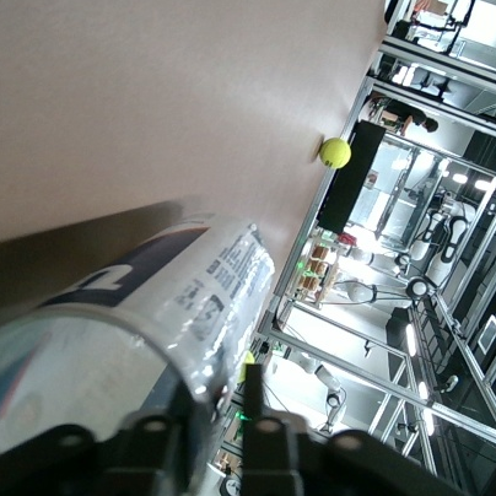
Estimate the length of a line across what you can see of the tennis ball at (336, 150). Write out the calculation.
True size ≈ 6.2 cm
Edges: (324, 163), (345, 143)
Size in pixels = sqrt((345 - 324)^2 + (163 - 143)^2) = 29 px
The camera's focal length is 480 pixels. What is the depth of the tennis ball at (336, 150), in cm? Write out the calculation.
Distance = focal length * true size / size in pixels = 480 * 6.2 / 29 = 102.6 cm
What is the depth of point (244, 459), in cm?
9.8
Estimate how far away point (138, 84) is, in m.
0.20
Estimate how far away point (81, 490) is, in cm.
10.7
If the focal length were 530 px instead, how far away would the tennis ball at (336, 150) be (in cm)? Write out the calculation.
Distance = focal length * true size / size in pixels = 530 * 6.2 / 29 = 113.3 cm
